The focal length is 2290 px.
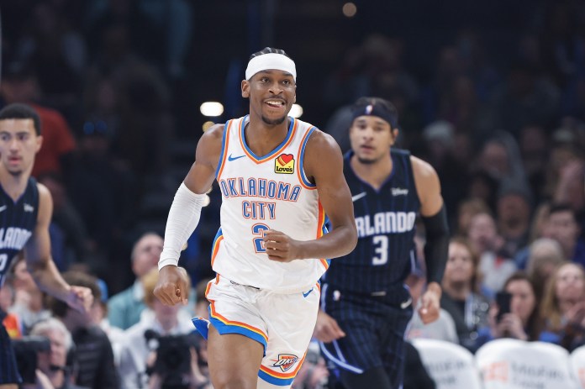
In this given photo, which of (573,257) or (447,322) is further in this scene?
(573,257)

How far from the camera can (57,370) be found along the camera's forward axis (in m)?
15.9

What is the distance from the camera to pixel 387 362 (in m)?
14.5

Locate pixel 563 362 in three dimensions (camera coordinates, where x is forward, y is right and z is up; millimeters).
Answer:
(17781, 2100, -1302)

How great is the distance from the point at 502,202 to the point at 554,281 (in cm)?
424

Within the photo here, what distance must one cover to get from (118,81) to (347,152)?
9933 millimetres

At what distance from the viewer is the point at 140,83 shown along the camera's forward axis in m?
24.8

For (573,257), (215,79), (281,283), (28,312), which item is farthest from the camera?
(215,79)

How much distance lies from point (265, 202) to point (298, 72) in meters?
15.6

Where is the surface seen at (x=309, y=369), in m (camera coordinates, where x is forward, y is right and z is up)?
(16.81, 0.13, -1.28)

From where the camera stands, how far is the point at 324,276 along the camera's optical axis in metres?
14.7

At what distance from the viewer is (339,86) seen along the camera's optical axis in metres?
26.3

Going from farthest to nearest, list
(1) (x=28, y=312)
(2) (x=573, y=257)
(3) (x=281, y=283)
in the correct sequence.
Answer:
(2) (x=573, y=257) → (1) (x=28, y=312) → (3) (x=281, y=283)

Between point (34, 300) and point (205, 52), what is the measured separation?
10090mm

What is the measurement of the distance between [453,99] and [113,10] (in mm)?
4196

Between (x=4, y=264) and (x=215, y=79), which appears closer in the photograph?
(x=4, y=264)

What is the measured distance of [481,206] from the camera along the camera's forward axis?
22953 millimetres

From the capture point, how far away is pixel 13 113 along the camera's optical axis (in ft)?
47.9

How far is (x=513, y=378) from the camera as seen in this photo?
17750 millimetres

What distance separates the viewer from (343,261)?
14.5 metres

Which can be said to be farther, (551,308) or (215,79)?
(215,79)

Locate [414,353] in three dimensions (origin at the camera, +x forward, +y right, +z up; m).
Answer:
(16.80, 0.90, -1.16)

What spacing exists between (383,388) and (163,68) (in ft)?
42.9
